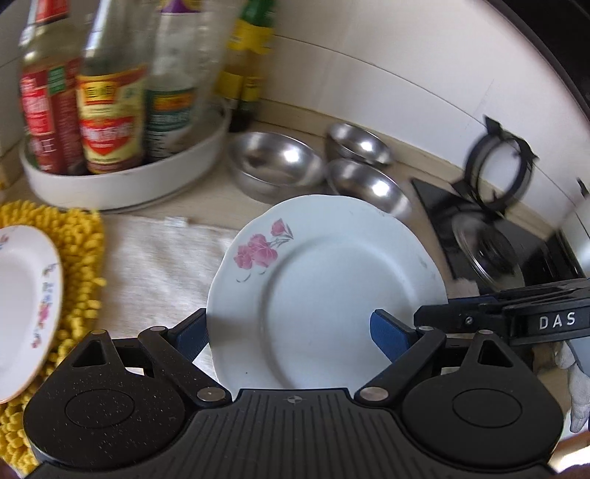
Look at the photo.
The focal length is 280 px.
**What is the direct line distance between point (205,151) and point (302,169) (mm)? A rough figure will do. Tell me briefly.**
Going straight from point (205,151) to point (302,169) covers 117 mm.

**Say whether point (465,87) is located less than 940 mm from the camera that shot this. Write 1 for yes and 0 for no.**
1

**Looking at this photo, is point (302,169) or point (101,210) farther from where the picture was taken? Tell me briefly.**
Of the pair point (302,169) and point (101,210), the one farther out is point (302,169).

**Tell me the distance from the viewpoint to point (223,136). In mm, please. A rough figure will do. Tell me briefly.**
From the lens, point (223,136) is about 310 mm away.

